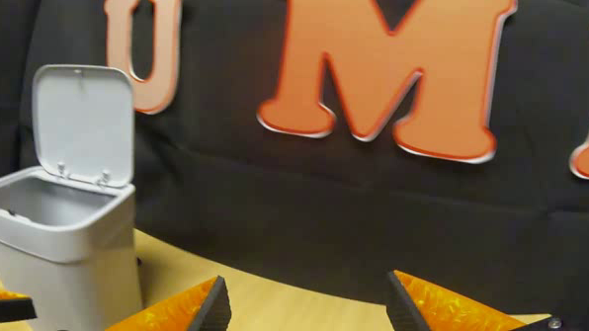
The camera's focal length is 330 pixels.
Operator: Point to the bin.
Robot: (63, 253)
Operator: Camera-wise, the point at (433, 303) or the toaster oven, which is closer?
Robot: This photo doesn't show any toaster oven.
Operator: Guess how far the point at (157, 324) is from the lens. Answer in m.
Robot: 0.099 m
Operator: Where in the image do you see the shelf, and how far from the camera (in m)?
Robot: There isn't a shelf in this view.
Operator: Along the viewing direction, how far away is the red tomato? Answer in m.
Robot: This photo doesn't show any red tomato.
